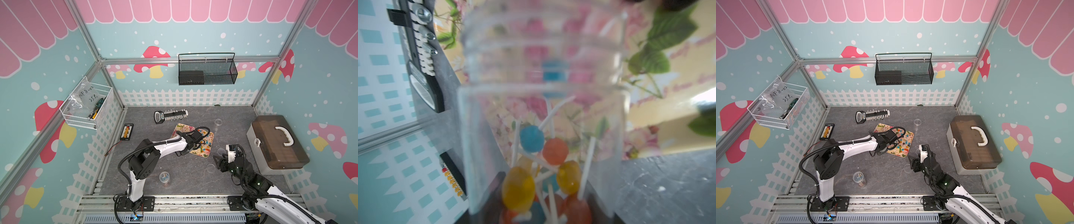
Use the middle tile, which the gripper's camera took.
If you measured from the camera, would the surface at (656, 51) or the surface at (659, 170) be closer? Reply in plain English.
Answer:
Going with the surface at (656, 51).
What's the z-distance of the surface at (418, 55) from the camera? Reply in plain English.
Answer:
Approximately 23.2 centimetres.
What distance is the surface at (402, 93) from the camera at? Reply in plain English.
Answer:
Close to 42.9 centimetres.
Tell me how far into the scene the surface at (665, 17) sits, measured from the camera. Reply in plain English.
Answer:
Approximately 6.2 centimetres.
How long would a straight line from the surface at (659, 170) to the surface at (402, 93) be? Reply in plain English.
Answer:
I get 65.6 centimetres.
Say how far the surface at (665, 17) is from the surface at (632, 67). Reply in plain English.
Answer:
About 2.4 centimetres, straight-line.
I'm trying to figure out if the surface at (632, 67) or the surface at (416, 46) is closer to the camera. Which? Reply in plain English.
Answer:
The surface at (632, 67) is the nearer one.
